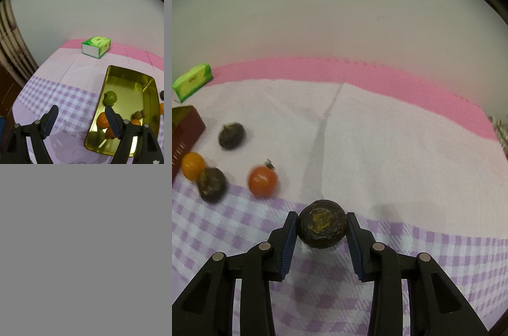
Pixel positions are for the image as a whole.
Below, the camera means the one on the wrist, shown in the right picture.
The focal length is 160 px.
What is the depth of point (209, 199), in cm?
14.1
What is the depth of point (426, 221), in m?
0.145
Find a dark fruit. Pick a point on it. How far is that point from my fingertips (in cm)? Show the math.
Where the fingertips would meet: at (322, 218), depth: about 12.9 cm
Dark fruit: at (322, 224), depth: about 10.3 cm
Ahead = object depth - fingertip depth = 10.3 - 12.9 = -2.6 cm
Right of the fingertips: about 0.0 cm
Down from the fingertips: about -0.3 cm
Straight-line distance = sqrt(ahead^2 + right^2 + down^2) = sqrt((-2.6)^2 + 0.0^2 + (-0.3)^2) = 2.6 cm
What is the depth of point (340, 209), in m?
0.112
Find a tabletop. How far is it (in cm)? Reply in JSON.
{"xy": [371, 145], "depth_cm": 19.6}
